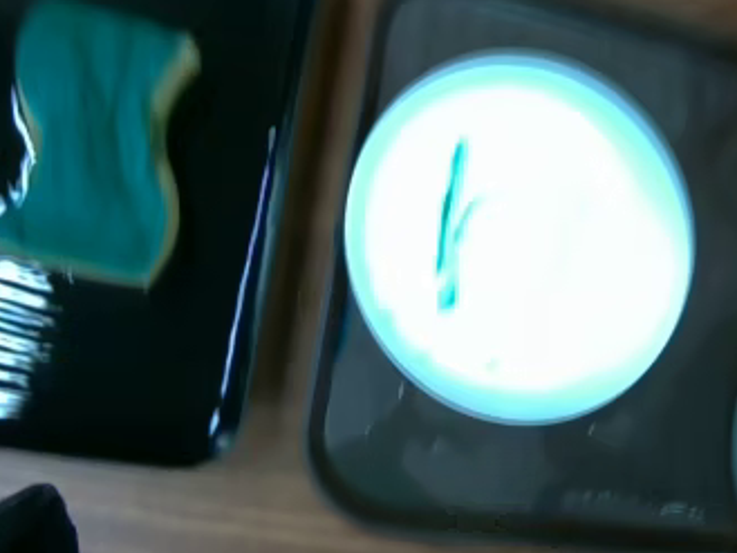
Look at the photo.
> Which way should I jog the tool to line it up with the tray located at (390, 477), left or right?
Left, I think.
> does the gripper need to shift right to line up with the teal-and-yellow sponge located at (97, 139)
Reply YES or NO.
NO.
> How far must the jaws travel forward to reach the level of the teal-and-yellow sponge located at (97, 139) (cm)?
23.2 cm along the approach axis.
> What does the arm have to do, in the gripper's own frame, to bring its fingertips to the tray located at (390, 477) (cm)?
Move the gripper 2.2 cm left, 17.7 cm down and 20.3 cm forward.
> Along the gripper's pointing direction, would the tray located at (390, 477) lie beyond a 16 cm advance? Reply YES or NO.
YES.
